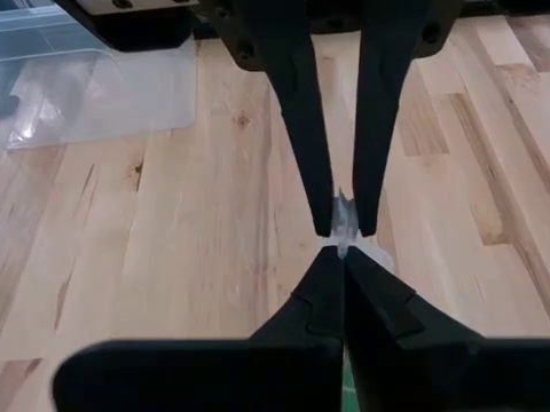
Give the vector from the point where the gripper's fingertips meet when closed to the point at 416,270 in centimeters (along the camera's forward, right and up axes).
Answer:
(18.9, 9.7, -3.5)

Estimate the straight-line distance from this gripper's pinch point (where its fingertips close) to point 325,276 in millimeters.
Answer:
27

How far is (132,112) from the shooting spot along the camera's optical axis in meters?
0.387

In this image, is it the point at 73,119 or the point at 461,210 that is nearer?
the point at 461,210

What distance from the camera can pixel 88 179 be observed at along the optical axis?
38.6cm

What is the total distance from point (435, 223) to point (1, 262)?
0.386 metres

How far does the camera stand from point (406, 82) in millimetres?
413

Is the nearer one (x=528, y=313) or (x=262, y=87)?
(x=528, y=313)

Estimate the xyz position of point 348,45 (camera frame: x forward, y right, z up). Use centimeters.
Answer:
(45.8, 9.3, 20.1)

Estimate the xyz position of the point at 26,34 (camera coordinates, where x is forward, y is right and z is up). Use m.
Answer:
(0.296, -0.189, 0.131)

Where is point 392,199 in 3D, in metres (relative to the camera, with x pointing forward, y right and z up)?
(0.335, 0.108, 0.006)

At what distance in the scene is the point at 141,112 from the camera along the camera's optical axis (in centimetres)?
38.8

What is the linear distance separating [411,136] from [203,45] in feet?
0.958

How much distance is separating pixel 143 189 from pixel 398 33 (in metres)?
0.321

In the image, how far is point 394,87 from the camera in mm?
96

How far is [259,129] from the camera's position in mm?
398

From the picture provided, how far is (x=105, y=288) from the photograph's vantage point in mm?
320

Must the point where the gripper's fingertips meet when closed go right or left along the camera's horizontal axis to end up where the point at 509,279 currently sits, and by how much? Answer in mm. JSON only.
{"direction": "right", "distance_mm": 169}

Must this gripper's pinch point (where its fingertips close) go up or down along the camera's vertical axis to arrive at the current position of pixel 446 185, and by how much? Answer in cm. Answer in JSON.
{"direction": "up", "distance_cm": 3.7}

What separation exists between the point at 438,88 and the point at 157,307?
1.191 ft

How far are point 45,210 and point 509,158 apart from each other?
0.452 meters

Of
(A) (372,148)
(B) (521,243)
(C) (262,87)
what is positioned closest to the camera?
(A) (372,148)

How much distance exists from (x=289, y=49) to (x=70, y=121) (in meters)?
0.360

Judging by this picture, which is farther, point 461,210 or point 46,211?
point 46,211

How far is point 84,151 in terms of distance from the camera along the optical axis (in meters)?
0.408

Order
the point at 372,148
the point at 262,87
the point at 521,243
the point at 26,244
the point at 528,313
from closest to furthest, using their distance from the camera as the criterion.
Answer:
the point at 372,148 → the point at 528,313 → the point at 521,243 → the point at 26,244 → the point at 262,87

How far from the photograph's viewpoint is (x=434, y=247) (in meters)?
0.305
